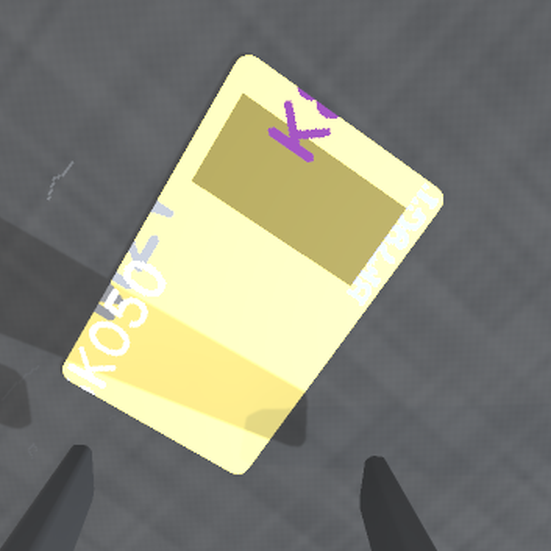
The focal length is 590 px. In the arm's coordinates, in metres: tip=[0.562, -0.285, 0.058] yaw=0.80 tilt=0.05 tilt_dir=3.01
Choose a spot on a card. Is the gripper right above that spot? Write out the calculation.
Card: at (250, 269)
Spot straight below the gripper: (231, 444)
Gap right in the picture ≈ 0.003 m
Gap up in the picture ≈ 0.046 m
Picture right, in the arm's axes = (cos(yaw), sin(yaw)) = (cos(0.80), sin(0.80)) = (0.697, 0.717)
Picture up, in the arm's axes = (-sin(yaw), cos(yaw)) = (-0.717, 0.697)
Move = gap right × picture right + gap up × picture up = 0.003 × (0.697, 0.717) + 0.046 × (-0.717, 0.697) = (-0.031, 0.034) m
New position = tip + move = (0.562, -0.285) + (-0.031, 0.034) = (0.531, -0.251) m
Distance to move = √((-0.031)² + 0.034²) = 0.046 m
Lined up (within 0.02 m)? 0.046 ≥ 0.02, so no
